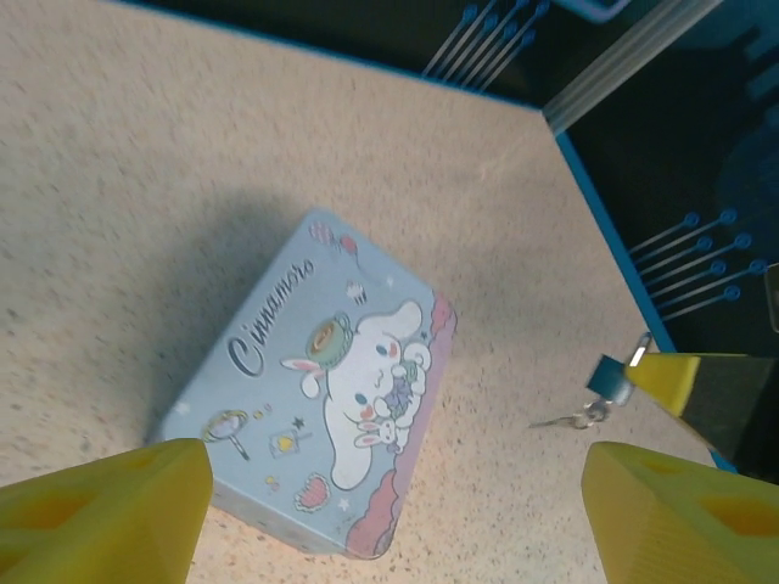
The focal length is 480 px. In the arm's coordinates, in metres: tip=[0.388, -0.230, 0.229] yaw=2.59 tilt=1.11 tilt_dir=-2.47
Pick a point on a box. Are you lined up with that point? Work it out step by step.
Box: pixel (309, 400)
Spot straight below the gripper: (166, 525)
Error right in the picture ≈ 0.044 m
Error up in the picture ≈ 0.058 m
Picture right, in the arm's axes = (cos(yaw), sin(yaw)) = (cos(2.59), sin(2.59)) = (-0.852, 0.524)
Picture up, in the arm's axes = (-sin(yaw), cos(yaw)) = (-0.524, -0.852)
Move = error right × picture right + error up × picture up = 0.044 × (-0.852, 0.524) + 0.058 × (-0.524, -0.852) = (-0.068, -0.026) m
Goal = tip + move = (0.388, -0.230) + (-0.068, -0.026) = (0.320, -0.256) m
Length of the move = √((-0.068)² + (-0.026)²) = 0.073 m
Lined up (within 0.02 m)? 0.073 ≥ 0.02, so no
